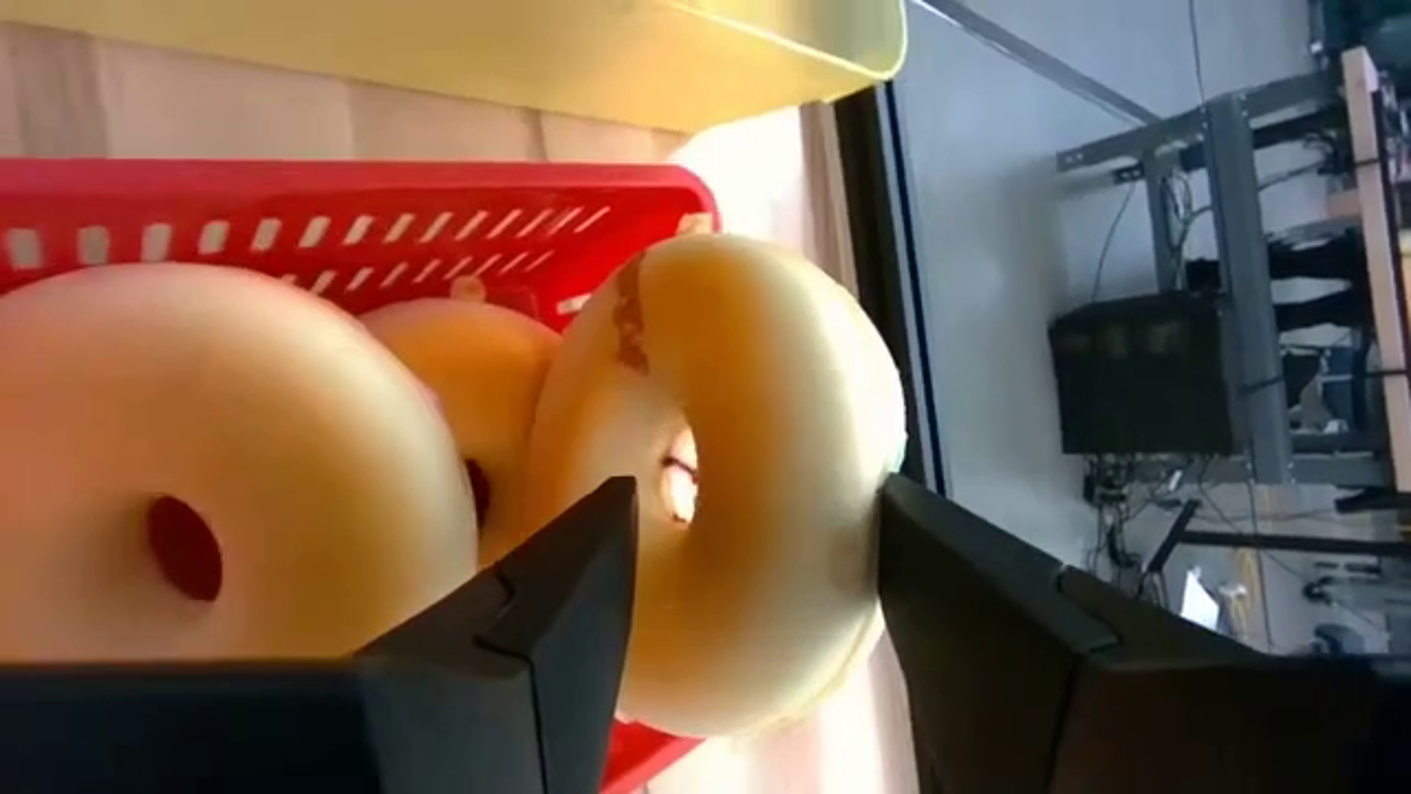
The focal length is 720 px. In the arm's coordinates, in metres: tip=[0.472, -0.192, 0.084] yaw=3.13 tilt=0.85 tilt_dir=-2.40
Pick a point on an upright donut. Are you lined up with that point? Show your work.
Upright donut: at (739, 477)
Spot straight below the gripper: (773, 512)
Offset right in the image ≈ -0.011 m
Offset up in the image ≈ 0.004 m
Image right, in the arm's axes = (cos(yaw), sin(yaw)) = (cos(3.13), sin(3.13)) = (-1.000, 0.012)
Image up, in the arm's axes = (-sin(yaw), cos(yaw)) = (-0.012, -1.000)
Move = offset right × image right + offset up × image up = -0.011 × (-1.000, 0.012) + 0.004 × (-0.012, -1.000) = (0.011, -0.004) m
Goal = tip + move = (0.472, -0.192) + (0.011, -0.004) = (0.483, -0.196) m
Distance to move = √(0.011² + (-0.004)²) = 0.012 m
Lined up (within 0.02 m)? 0.012 < 0.02, so yes
